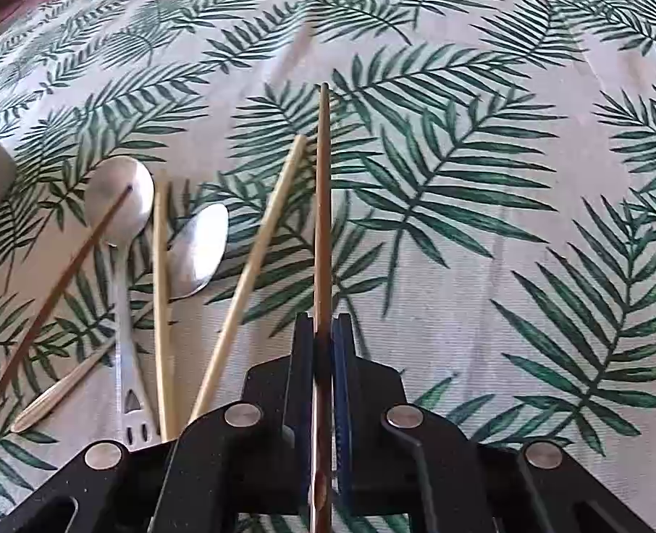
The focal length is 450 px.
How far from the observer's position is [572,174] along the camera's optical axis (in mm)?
182

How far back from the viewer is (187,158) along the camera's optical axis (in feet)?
0.765

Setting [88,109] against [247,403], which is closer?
[247,403]

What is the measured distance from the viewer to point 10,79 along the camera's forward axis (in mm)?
393

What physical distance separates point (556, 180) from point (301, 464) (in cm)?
16.9

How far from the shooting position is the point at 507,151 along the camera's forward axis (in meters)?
0.196

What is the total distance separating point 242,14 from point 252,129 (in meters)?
0.165

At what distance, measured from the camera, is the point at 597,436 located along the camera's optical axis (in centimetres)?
12.3

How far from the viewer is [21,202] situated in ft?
0.815

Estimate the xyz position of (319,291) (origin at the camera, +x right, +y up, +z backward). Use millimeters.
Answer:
(-3, -8, -138)

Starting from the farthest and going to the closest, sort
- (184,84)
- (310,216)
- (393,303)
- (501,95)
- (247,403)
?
(184,84) > (501,95) > (310,216) > (393,303) > (247,403)

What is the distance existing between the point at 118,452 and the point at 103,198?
0.181m

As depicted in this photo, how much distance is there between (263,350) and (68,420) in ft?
0.306

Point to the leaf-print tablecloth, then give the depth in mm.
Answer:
[542,235], 169 mm

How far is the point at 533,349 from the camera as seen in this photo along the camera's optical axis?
0.477ft

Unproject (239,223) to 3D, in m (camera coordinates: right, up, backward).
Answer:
(-0.041, 0.019, -0.201)

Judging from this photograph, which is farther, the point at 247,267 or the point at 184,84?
the point at 184,84

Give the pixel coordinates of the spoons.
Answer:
(129,222)

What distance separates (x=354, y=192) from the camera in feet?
0.654

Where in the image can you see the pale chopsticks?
[251,267]
